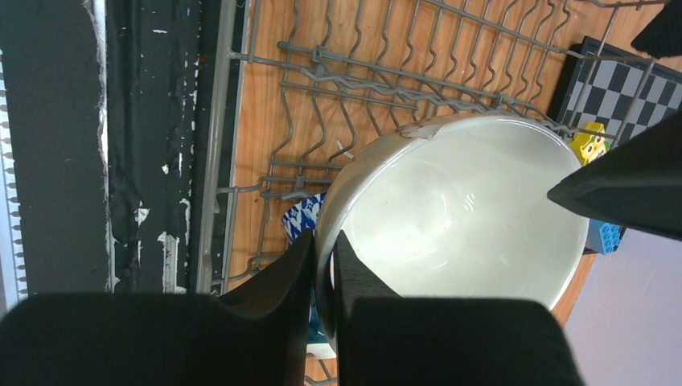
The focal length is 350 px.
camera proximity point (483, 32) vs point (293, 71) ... point (293, 71)
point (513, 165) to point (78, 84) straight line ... 28cm
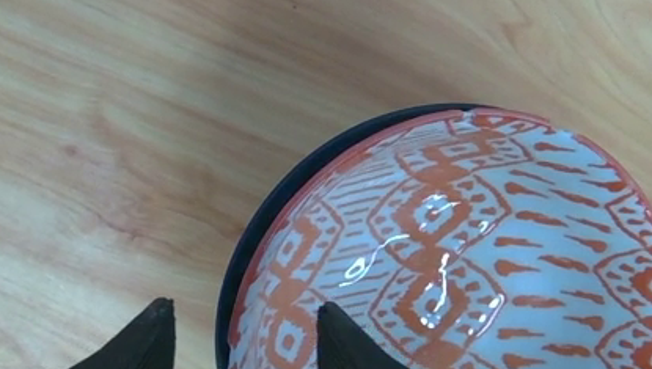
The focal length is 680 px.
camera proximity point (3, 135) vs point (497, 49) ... point (3, 135)
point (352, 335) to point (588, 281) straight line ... 8cm
